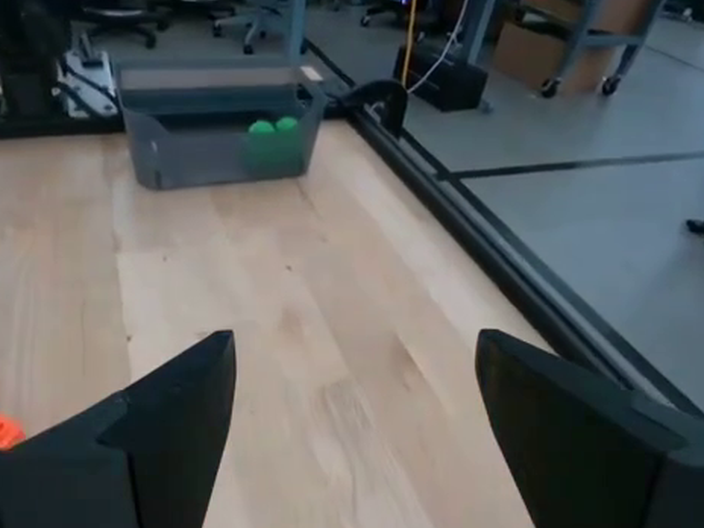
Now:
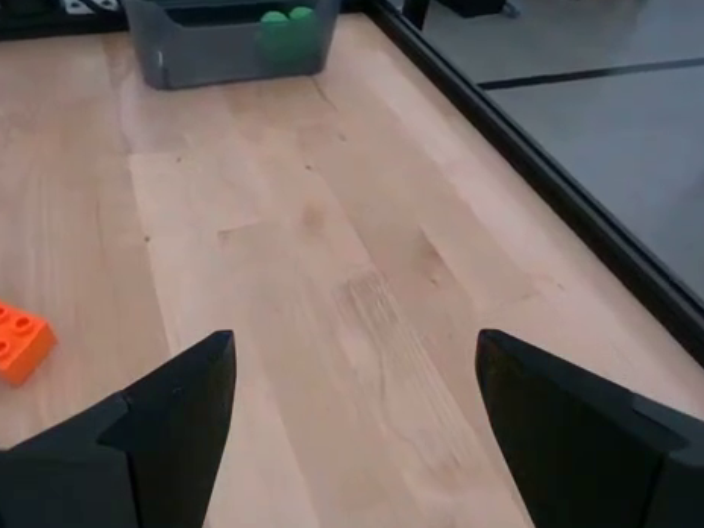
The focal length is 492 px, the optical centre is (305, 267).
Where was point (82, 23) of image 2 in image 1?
[83, 125]
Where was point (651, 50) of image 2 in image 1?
[616, 146]
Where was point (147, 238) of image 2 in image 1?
[129, 338]
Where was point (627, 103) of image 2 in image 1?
[597, 194]
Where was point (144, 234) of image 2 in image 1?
[127, 333]
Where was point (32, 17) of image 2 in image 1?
[36, 119]
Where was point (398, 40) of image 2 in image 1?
[376, 147]
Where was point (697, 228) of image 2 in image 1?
[671, 314]
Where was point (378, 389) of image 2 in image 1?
[350, 499]
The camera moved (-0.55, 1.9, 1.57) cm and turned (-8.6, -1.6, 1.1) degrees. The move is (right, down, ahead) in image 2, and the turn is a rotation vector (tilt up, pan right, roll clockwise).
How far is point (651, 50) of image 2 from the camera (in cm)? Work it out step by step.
In image 1: (616, 146)
Lens distortion: small
Corrected for the turn = (616, 146) rotated by (8.6, 1.6, -1.1) degrees = (649, 54)
Shift in y = 54 - 50 = 4 px, too small to triangulate
Depth by eye ≈ 241.6 cm
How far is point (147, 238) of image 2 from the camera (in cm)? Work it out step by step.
In image 1: (129, 338)
Lens distortion: small
Corrected for the turn = (129, 338) rotated by (8.6, 1.6, -1.1) degrees = (147, 267)
Shift in y = 267 - 238 = 29 px
Pixels from centre = 267 - 267 = 0 px
Depth = (focal length × move down - pixels from centre × move ahead) / shift = (492 × 1.9 - 0 × 1.57) / 29 = (934.8 - 0) / 29 = 934.8 / 29 = 32.2 cm
